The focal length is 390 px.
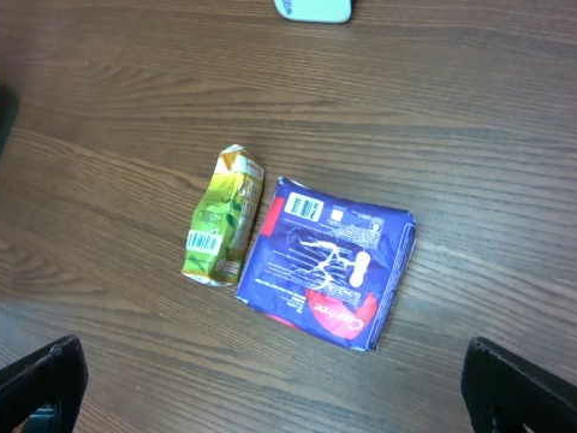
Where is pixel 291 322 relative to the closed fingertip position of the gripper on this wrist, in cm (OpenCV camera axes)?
(0.7, 5.6, 23.8)

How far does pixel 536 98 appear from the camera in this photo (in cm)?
36.4

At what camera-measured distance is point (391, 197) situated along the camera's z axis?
0.385 metres

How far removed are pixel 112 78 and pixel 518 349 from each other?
0.565 m

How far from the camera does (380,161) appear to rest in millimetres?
395

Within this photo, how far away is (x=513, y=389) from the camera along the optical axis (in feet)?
0.253

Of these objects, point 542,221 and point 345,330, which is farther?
point 542,221

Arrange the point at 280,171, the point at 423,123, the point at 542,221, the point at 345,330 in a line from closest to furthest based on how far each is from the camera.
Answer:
the point at 345,330
the point at 542,221
the point at 423,123
the point at 280,171

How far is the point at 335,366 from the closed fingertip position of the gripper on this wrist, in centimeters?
29.8

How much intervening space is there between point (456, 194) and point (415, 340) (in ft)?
0.457

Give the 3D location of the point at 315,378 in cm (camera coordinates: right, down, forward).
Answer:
(2.6, 15.4, 37.2)

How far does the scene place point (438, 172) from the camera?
1.236 ft

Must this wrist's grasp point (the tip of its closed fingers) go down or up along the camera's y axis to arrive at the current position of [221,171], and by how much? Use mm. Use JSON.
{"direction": "up", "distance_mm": 81}

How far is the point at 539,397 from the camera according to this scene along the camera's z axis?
7.1cm

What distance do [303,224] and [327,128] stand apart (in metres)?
0.130

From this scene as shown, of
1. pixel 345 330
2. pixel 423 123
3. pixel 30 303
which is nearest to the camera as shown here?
pixel 345 330

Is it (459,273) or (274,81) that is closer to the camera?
(459,273)

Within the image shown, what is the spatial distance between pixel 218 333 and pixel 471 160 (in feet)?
0.999

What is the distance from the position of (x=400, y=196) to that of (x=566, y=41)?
205 mm

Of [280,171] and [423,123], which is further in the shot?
[280,171]

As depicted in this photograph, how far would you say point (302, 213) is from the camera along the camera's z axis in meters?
0.345

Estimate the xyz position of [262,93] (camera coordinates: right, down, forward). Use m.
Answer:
(-0.030, -0.143, 0.451)

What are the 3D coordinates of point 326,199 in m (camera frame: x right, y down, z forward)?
(0.033, -0.015, 0.345)

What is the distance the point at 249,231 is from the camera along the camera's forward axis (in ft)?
1.311

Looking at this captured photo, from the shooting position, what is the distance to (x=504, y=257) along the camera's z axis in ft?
1.135

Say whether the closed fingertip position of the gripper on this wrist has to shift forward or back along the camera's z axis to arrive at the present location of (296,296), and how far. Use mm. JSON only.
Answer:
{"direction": "forward", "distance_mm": 239}

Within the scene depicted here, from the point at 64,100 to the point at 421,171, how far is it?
49.9 centimetres
